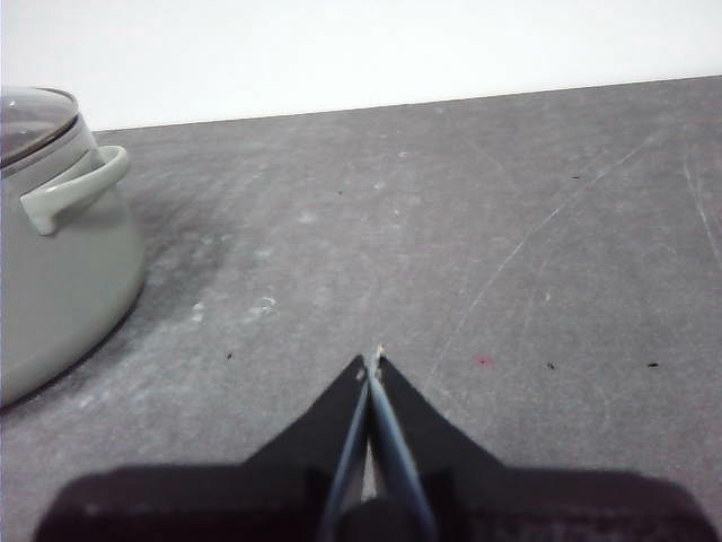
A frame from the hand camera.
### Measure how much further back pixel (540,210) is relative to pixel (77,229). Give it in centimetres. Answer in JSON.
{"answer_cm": 12.9}

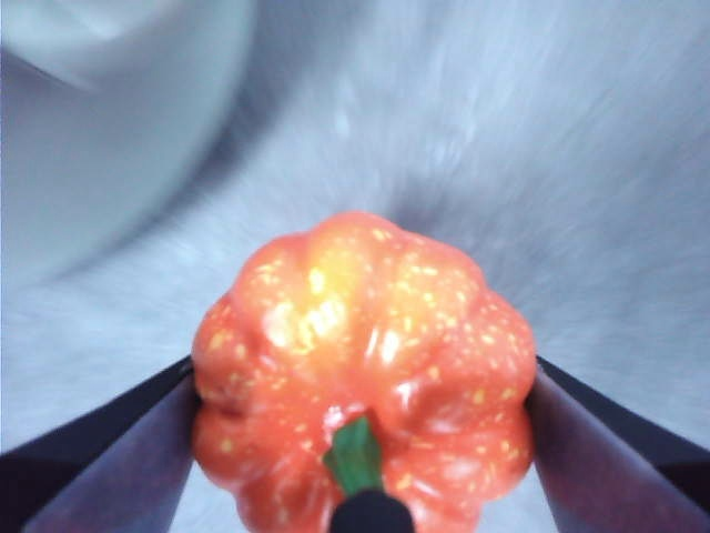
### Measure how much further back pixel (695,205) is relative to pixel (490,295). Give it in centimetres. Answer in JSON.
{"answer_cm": 8.9}

